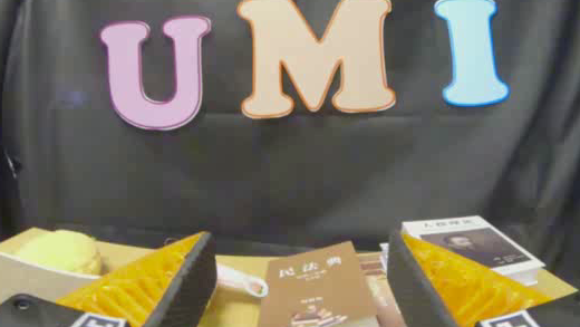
Q1. How far is the surface at 237,167 to the surface at 363,207? Answer in mm. Leave out the unit.
A1. 319

Q2. As seen in the photo, which lies farther from the camera: the surface at 100,12 or the surface at 484,311?
A2. surface at 100,12

Q3. From the camera, how far is the surface at 129,60? Answer in mm. Leave out the unit.
A3. 837

Q4. Need depth of the surface at 330,13 from the camera. Answer in mm. Leave out the unit.
A4. 775

Q5. How far does the camera sit from the surface at 363,207? Answer in mm. Leave out the unit.
A5. 867

Q6. Depth estimate for the surface at 237,167, please. Answer in mm. Leave out the unit.
A6. 878

